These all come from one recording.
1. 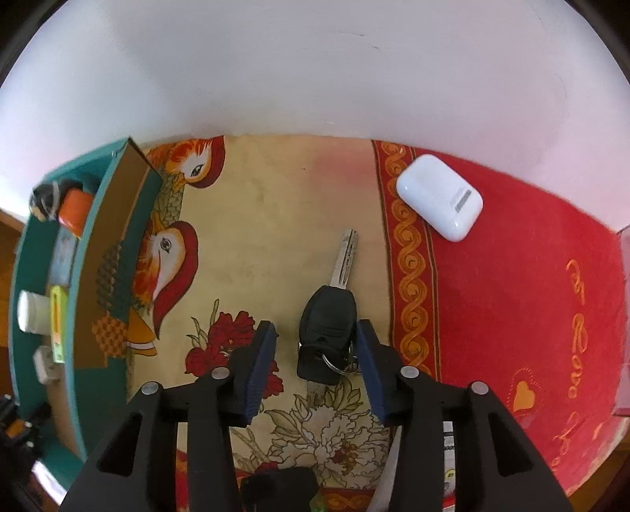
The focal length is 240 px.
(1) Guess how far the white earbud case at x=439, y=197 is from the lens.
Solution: 121 millimetres
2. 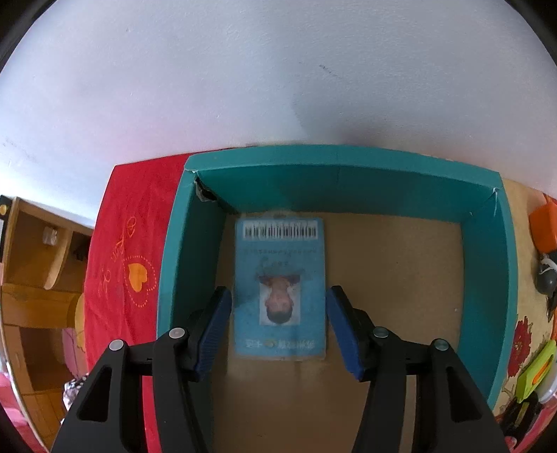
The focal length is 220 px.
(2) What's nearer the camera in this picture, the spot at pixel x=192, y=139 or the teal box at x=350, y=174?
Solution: the teal box at x=350, y=174
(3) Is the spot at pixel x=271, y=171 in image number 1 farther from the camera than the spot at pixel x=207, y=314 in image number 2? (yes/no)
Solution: yes
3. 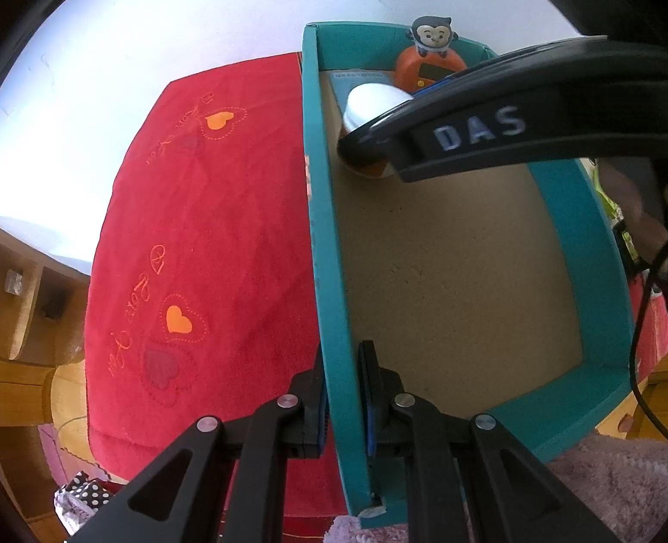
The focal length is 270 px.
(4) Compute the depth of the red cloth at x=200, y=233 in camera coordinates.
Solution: 148 millimetres
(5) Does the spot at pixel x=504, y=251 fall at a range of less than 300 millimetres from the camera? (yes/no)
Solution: yes
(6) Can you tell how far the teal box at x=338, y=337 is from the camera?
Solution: 80 millimetres
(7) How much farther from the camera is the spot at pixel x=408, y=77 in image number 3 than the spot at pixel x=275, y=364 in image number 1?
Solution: 49 millimetres
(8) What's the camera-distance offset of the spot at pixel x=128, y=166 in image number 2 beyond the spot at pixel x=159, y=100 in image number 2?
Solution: 84 millimetres
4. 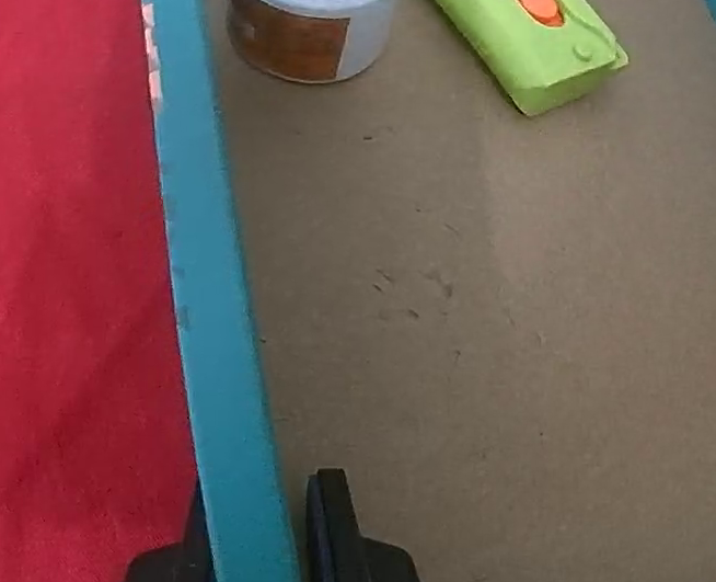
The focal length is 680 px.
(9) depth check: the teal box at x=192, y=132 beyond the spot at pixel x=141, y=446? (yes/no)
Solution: no
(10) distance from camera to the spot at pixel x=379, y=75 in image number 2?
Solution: 87 millimetres
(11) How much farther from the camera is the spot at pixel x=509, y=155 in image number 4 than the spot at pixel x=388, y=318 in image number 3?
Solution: 28 millimetres
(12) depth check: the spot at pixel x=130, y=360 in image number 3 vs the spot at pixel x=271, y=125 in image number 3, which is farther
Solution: the spot at pixel x=271, y=125 in image number 3
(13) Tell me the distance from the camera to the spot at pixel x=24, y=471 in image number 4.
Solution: 119 millimetres
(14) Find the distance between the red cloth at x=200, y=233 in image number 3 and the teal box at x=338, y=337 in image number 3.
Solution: 117 millimetres
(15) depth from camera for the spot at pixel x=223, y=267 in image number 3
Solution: 141 millimetres
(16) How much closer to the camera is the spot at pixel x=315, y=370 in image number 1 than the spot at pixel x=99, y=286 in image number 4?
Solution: 23 millimetres
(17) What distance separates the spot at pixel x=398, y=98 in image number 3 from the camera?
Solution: 108 millimetres
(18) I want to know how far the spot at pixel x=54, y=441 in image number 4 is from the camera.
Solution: 123 millimetres
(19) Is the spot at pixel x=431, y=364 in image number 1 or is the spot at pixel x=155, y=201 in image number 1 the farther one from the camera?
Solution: the spot at pixel x=155, y=201 in image number 1
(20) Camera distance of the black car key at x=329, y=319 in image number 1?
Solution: 113 millimetres
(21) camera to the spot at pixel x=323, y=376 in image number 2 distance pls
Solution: 109 millimetres
